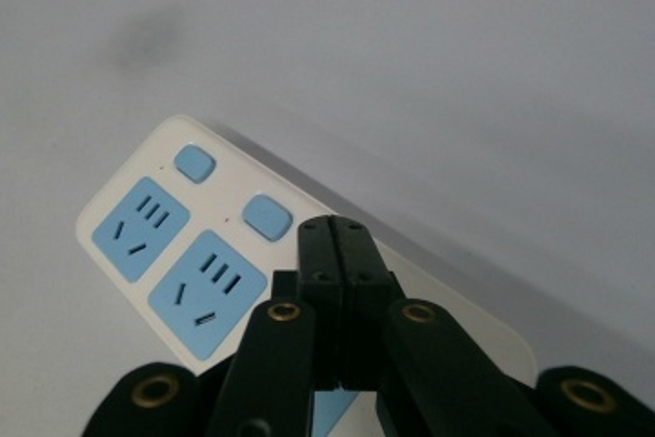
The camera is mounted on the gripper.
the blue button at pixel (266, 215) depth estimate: 5.4 inches.
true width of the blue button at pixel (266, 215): 0.4 inches.
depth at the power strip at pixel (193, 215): 5.8 inches.
